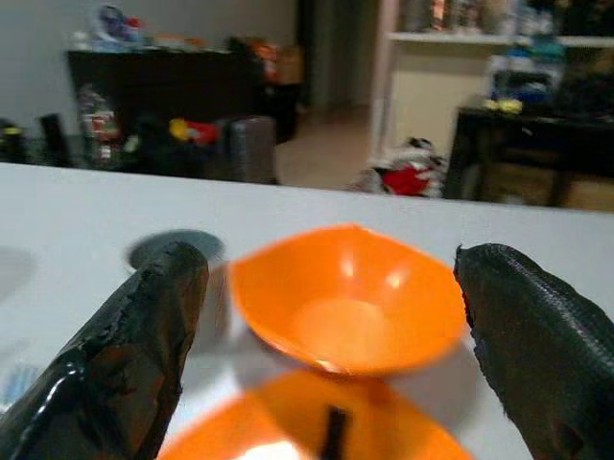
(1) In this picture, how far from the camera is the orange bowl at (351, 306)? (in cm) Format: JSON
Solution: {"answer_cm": 37.3}
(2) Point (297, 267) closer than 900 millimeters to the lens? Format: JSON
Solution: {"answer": true}
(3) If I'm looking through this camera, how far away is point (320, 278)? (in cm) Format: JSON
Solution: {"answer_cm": 38.3}
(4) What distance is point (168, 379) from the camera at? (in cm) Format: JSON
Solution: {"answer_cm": 7.3}
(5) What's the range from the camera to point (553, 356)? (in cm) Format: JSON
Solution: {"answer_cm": 6.7}
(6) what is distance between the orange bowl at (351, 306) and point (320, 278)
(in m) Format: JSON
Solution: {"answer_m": 0.040}
